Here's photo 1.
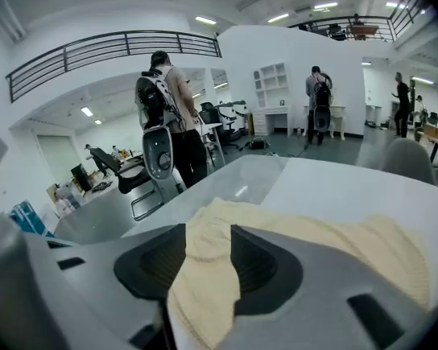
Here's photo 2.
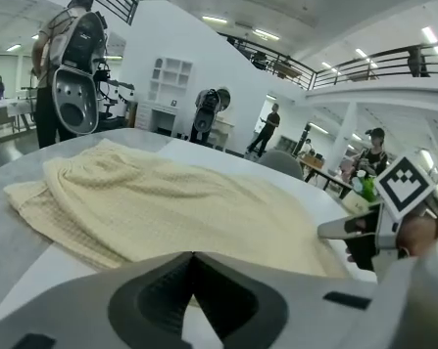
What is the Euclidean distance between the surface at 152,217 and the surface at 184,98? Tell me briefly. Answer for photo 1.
About 100.1 cm apart.
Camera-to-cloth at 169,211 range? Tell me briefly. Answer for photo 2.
Looks like 18.2 cm.
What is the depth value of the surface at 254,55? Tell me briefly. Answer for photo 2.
Roughly 450.2 cm from the viewpoint.
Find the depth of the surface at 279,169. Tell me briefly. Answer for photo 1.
Roughly 39.0 cm.
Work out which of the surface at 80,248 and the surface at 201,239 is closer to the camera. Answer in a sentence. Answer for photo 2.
That would be the surface at 80,248.
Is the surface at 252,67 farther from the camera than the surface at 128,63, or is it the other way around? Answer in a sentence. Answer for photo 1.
The more distant is the surface at 252,67.
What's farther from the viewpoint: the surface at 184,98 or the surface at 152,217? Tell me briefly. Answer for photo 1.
Probably the surface at 184,98.
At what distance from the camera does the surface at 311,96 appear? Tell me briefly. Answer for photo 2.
Somewhere near 436.4 cm.
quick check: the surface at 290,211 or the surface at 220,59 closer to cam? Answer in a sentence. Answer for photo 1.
The nearer one is the surface at 290,211.
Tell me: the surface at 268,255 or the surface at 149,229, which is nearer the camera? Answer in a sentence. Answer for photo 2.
Pretty sure it's the surface at 149,229.
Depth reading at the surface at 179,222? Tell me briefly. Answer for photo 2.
About 17.4 cm.
